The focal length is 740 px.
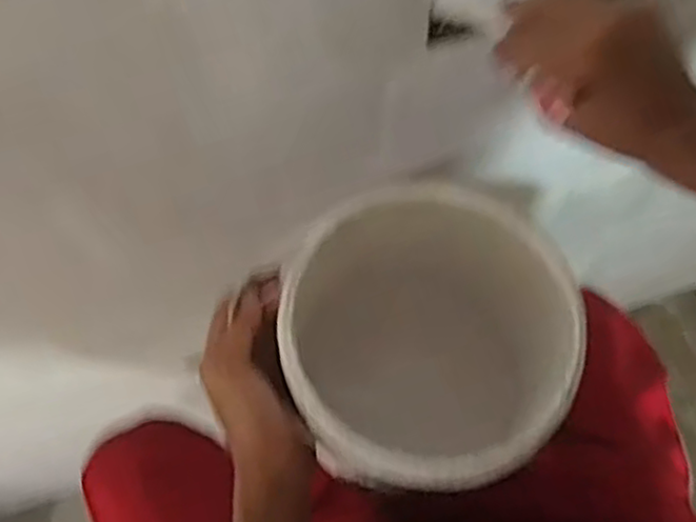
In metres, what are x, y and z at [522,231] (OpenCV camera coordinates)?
(0.112, -0.019, 0.469)

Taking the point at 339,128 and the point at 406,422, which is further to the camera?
the point at 339,128

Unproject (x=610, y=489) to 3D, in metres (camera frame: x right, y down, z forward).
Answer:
(0.186, 0.162, 0.519)

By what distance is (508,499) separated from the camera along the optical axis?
0.529m

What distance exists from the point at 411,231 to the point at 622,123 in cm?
19.5

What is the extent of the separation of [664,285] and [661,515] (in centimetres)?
185.8

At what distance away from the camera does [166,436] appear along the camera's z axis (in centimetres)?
65.3

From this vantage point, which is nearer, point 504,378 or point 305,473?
point 305,473

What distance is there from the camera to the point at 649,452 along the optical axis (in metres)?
0.552

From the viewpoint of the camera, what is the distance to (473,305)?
0.559 meters

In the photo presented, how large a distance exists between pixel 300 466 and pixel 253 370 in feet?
0.214

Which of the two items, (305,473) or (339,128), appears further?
(339,128)

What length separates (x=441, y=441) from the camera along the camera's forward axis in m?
0.558

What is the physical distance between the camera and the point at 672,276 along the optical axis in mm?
2188

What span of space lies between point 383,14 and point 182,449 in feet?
1.354

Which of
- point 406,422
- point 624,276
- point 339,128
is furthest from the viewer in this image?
point 624,276

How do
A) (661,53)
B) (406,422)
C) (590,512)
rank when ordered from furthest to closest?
(406,422)
(590,512)
(661,53)

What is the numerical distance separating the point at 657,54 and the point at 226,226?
595 millimetres

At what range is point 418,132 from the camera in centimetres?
83.3

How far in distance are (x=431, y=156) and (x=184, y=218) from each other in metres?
0.303

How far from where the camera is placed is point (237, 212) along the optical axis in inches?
34.82

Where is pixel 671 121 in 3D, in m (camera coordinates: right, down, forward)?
(0.178, -0.077, 0.401)

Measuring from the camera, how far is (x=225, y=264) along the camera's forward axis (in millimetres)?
918
